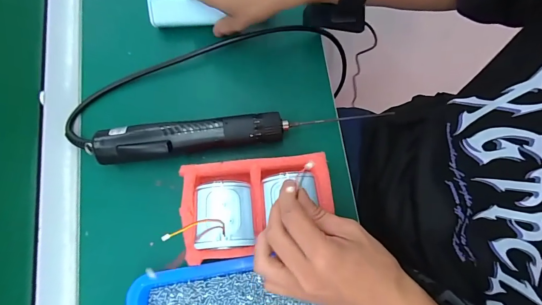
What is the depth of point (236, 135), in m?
0.332
